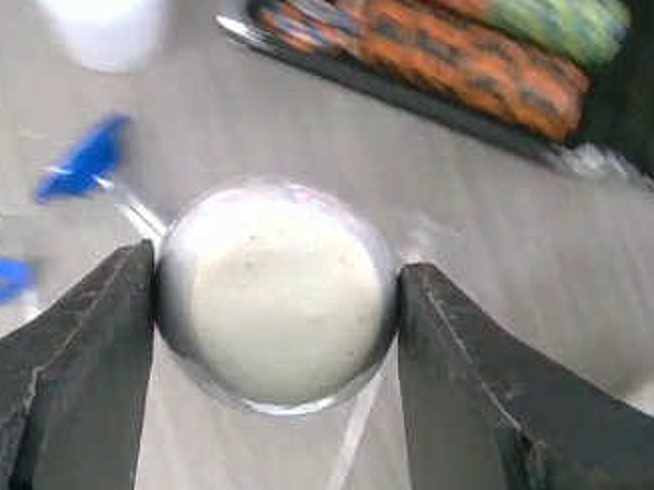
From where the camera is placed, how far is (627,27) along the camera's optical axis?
1.463 ft

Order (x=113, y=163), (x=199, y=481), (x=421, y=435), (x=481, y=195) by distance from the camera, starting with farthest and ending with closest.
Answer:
(x=481, y=195) > (x=199, y=481) > (x=113, y=163) > (x=421, y=435)

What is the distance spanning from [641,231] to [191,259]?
1.334ft

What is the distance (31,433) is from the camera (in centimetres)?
7.7

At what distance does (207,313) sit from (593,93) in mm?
362

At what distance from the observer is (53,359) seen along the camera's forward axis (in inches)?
3.70

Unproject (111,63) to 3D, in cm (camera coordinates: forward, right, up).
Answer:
(41.5, -10.6, 8.9)

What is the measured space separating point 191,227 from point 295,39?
29.9 cm

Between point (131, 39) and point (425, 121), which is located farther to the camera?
point (425, 121)

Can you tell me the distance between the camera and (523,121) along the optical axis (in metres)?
0.44

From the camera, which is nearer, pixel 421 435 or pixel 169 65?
pixel 421 435

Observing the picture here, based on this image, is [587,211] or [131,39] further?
[587,211]

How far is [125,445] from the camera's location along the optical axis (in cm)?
11.8

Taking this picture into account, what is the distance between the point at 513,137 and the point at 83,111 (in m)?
0.22

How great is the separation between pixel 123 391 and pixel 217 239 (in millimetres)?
27

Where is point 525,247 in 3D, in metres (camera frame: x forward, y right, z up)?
(0.473, 0.107, 0.000)

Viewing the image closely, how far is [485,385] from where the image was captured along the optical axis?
0.297ft

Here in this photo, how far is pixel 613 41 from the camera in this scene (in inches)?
17.28

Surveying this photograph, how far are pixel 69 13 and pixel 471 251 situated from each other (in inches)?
9.52

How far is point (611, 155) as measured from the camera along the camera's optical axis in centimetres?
44.2

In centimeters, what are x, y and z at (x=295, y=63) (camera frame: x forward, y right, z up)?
(42.6, -1.6, 9.1)

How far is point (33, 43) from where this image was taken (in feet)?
1.41

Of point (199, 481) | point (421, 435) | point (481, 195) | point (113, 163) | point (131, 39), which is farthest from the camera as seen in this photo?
point (481, 195)
